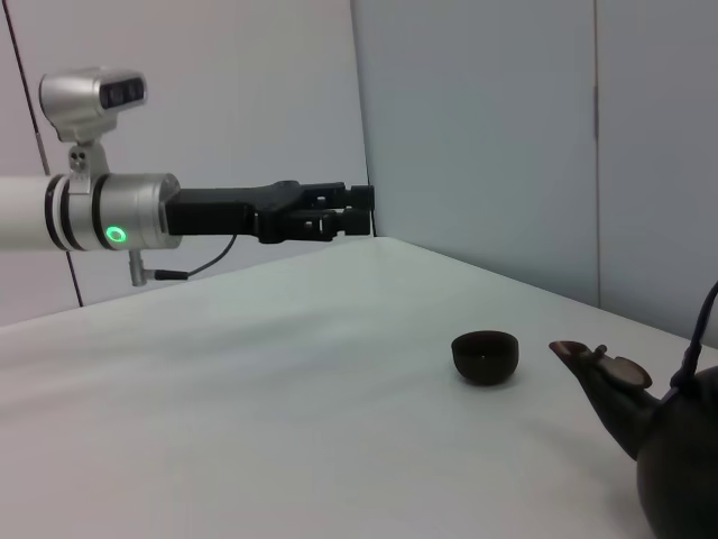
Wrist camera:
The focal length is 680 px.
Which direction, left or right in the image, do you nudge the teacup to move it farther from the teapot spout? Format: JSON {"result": "left"}
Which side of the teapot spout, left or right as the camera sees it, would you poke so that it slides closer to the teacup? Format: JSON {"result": "right"}
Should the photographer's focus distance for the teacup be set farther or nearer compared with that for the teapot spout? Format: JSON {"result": "farther"}
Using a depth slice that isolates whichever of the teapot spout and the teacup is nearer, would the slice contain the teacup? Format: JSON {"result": "no"}
